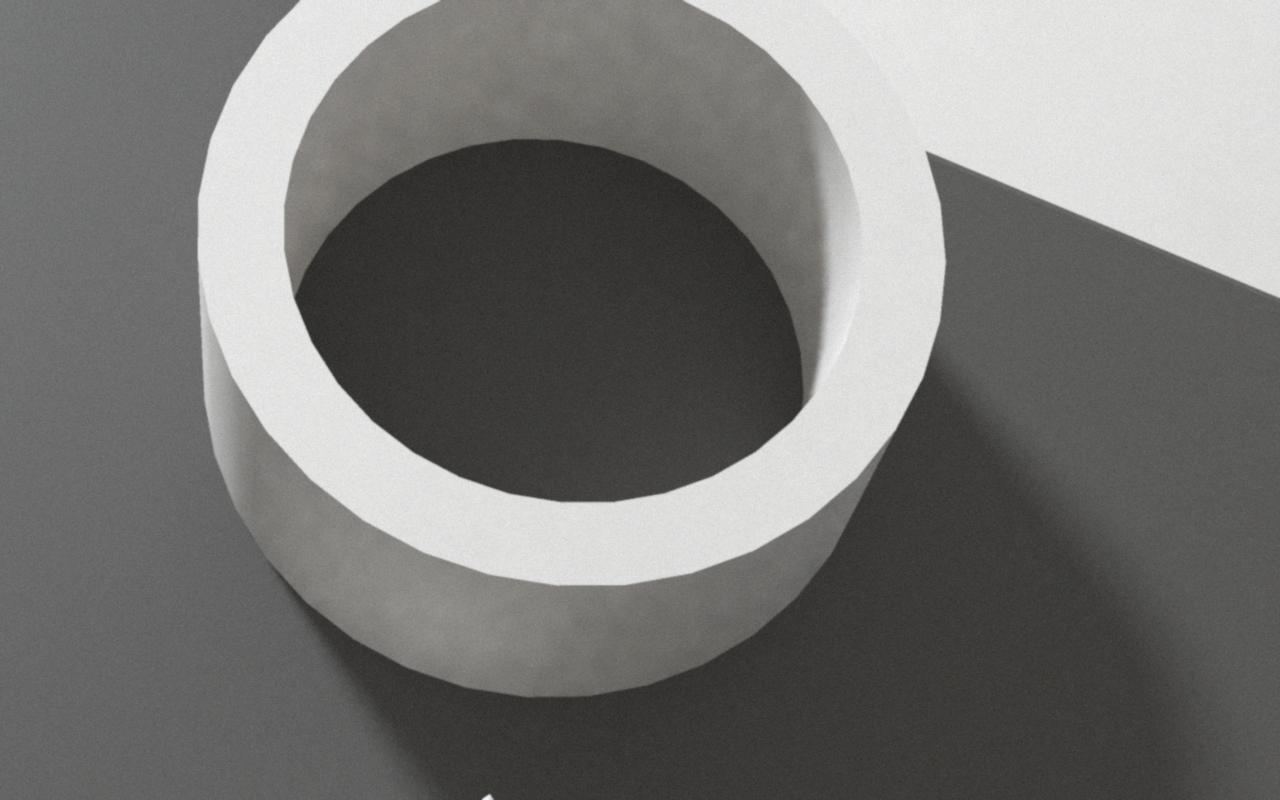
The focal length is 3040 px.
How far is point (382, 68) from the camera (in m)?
0.41
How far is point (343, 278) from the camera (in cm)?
44.3
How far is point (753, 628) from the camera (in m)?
0.43
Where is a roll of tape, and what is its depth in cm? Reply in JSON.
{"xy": [663, 102], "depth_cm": 43.8}
